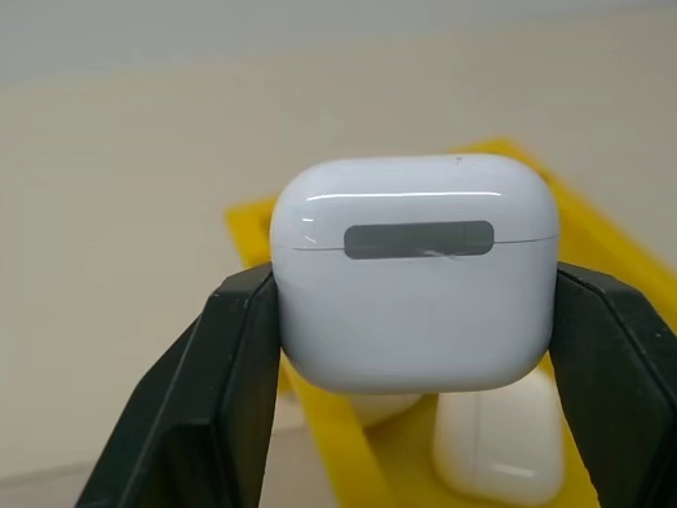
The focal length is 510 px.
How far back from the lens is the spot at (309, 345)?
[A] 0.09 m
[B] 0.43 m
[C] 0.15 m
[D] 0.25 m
A
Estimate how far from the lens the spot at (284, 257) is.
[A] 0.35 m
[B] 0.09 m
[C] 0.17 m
B
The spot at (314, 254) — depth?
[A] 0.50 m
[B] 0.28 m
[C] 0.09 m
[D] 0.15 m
C
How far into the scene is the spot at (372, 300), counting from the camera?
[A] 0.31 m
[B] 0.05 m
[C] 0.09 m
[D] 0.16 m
C
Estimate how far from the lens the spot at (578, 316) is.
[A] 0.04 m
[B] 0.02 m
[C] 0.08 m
C
